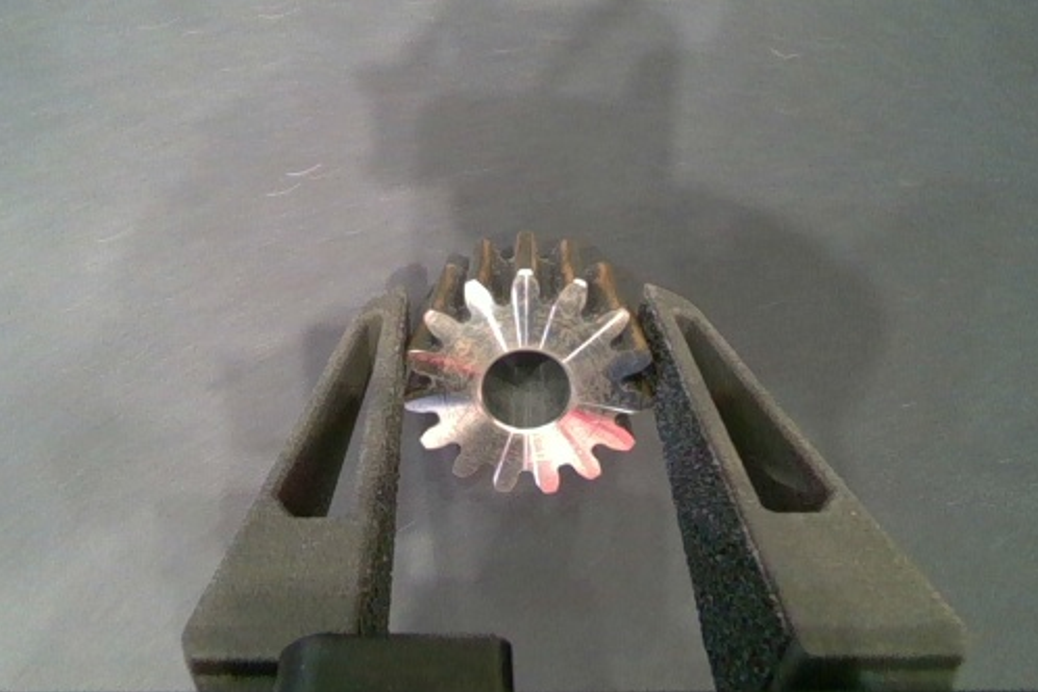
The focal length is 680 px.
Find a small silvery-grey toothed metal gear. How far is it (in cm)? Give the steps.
Location: (526, 369)
Edges: (497, 489), (561, 245)
Size in the image = sqrt((561 - 497)^2 + (489 - 245)^2) = 252 px
Physical size ≈ 4.6 cm
Depth = focal length * physical size / size in the image = 680 * 4.6 / 252 = 12.4 cm
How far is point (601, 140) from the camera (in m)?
0.133
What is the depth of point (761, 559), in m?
0.070
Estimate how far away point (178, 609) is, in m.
0.188
